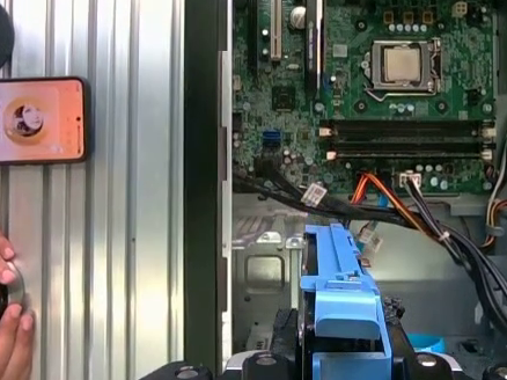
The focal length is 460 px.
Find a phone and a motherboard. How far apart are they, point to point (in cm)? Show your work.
Phone: pixel (15, 121), depth ≈ 41.4 cm
Motherboard: pixel (365, 73), depth ≈ 41.9 cm
Difference across the image ≈ 32.2 cm
Depth difference = 41.9 - 41.4 = 0.5 cm
Total distance = √(difference across the image² + depth difference²) = √(32.2² + 0.5²) = 32.2 cm
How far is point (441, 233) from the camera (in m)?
0.365
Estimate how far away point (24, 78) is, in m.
0.416
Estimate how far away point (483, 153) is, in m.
0.410
